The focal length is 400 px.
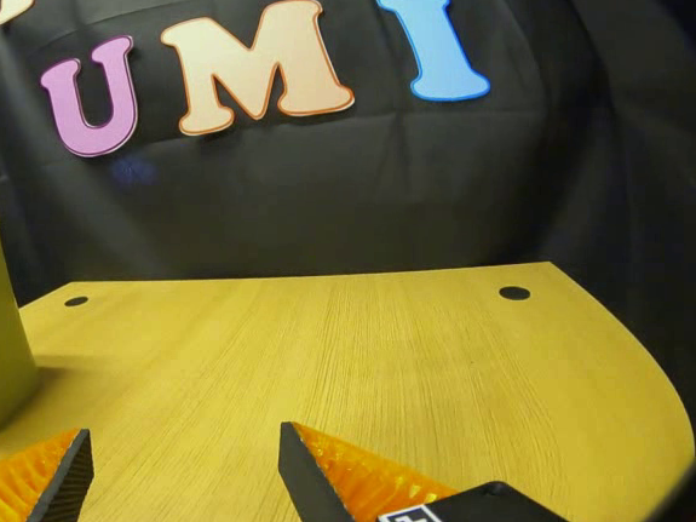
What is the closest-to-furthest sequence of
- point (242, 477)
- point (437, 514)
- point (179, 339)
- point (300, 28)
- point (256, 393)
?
point (437, 514)
point (242, 477)
point (256, 393)
point (179, 339)
point (300, 28)

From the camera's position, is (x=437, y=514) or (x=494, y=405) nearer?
(x=437, y=514)

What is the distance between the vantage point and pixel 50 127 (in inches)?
28.20

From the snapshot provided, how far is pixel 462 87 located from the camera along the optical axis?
0.690 meters

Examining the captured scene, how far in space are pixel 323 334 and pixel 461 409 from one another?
0.219 m

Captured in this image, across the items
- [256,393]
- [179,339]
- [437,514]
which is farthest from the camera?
[179,339]

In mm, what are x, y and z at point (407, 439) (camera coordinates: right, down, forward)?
(61, 153, 292)

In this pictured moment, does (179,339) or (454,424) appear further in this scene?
(179,339)

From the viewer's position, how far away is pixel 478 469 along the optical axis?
250mm

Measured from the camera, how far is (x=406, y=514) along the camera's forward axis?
77 millimetres

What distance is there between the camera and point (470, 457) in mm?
265

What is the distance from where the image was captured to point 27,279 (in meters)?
0.793

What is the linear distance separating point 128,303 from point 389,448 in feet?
1.820

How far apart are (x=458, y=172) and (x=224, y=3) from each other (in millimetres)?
590

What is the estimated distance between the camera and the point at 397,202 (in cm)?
74.6

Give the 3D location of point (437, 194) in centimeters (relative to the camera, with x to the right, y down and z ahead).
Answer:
(17.8, -13.9, 74.1)

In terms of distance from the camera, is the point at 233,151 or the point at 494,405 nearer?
the point at 494,405

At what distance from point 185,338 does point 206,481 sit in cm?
28.6

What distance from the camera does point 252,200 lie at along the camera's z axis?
754 millimetres

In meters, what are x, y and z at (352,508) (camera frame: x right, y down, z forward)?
(0.009, 0.072, 0.089)

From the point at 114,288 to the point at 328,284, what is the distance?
448mm

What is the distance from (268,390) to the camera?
362 mm

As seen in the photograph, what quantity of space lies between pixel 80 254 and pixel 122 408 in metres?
0.674
